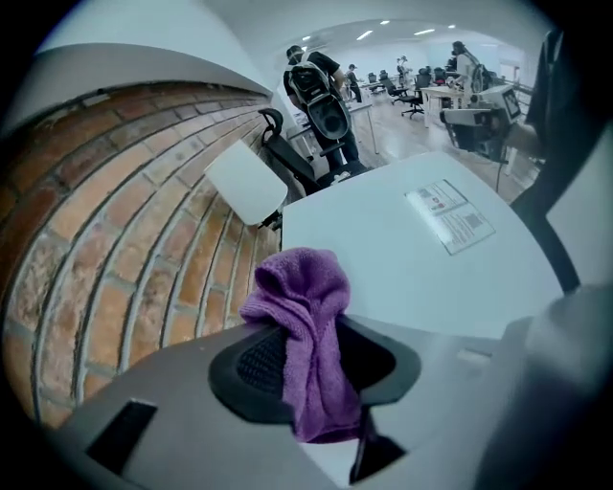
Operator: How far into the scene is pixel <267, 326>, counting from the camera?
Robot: Around 0.073 meters.
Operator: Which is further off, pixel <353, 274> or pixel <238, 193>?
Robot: I'd go with pixel <238, 193>.
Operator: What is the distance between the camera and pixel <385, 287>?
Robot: It's roughly 0.115 meters from the lens.
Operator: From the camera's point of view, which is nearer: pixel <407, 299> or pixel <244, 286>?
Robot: Pixel <407, 299> is closest.
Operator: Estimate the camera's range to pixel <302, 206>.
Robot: Pixel <302, 206> sits about 0.226 meters away.
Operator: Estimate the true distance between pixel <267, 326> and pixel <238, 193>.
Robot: The distance is about 0.307 meters.
